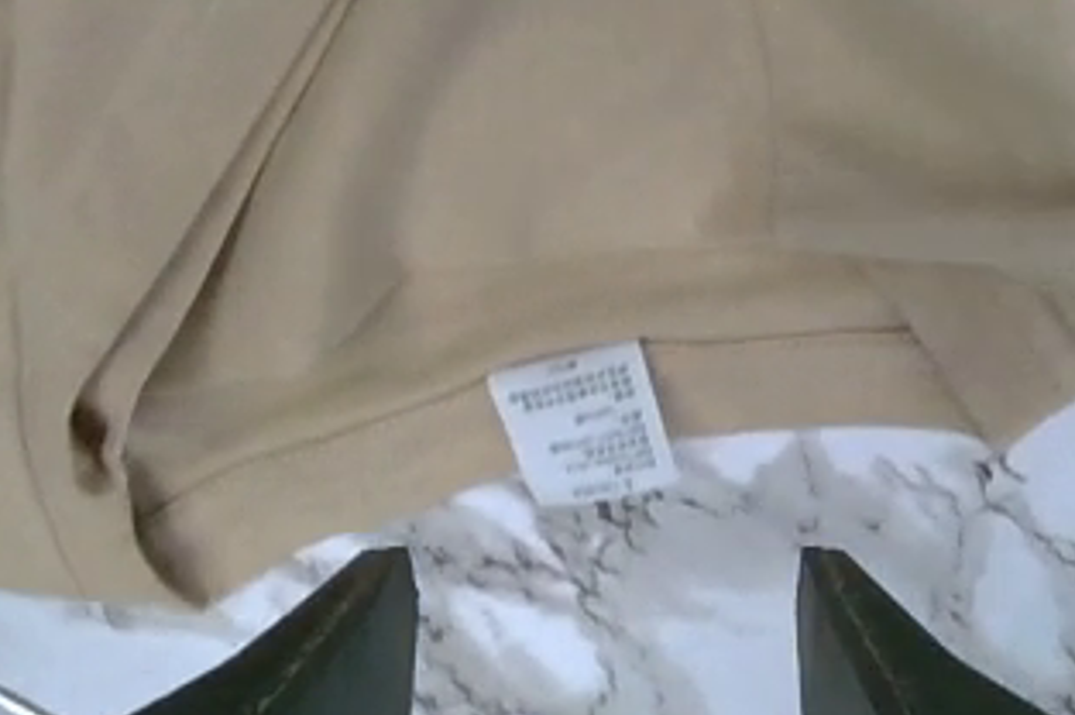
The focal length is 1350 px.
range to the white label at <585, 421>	27 cm.
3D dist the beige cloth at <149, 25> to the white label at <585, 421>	11 cm.
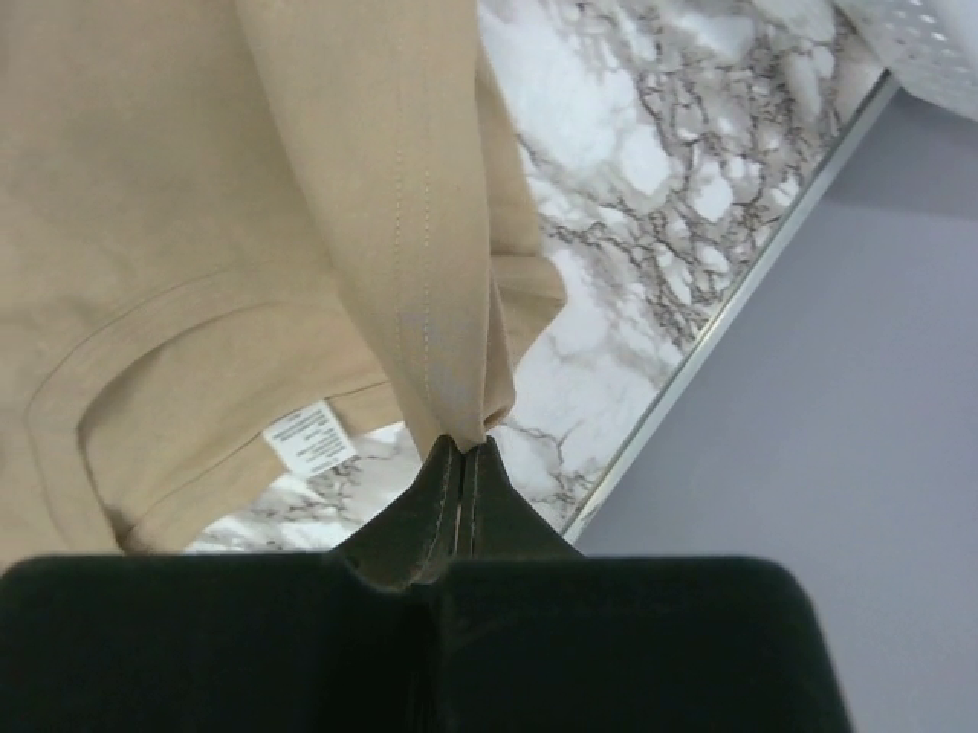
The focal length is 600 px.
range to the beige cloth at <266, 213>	24 cm.
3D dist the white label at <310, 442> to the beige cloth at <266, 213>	11 cm.
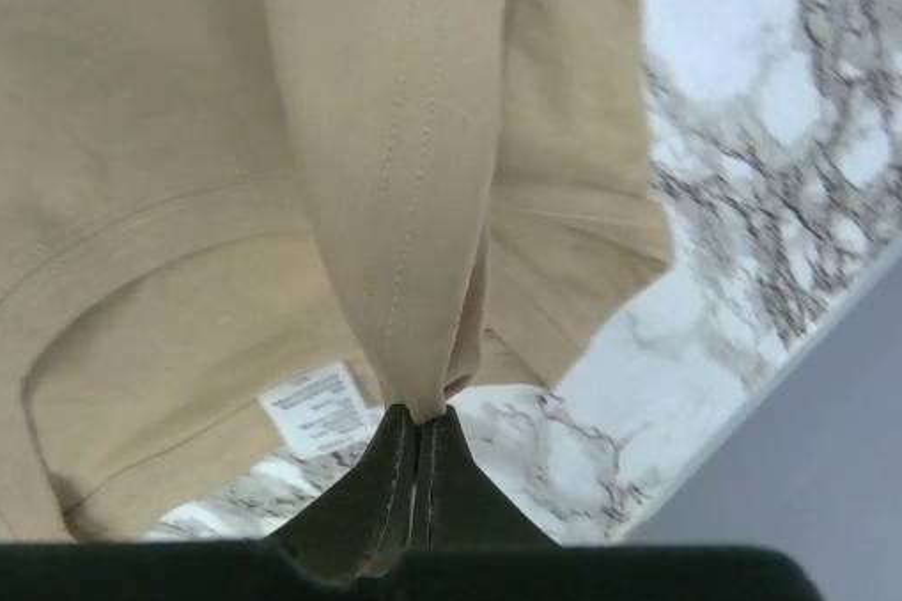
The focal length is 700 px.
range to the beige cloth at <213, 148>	20 cm.
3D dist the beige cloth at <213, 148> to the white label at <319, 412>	10 cm.
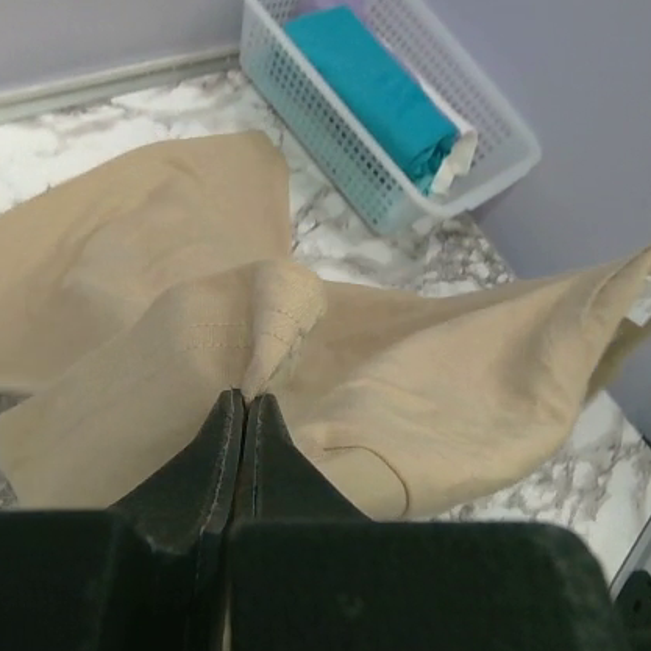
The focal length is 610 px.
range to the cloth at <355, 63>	63 cm.
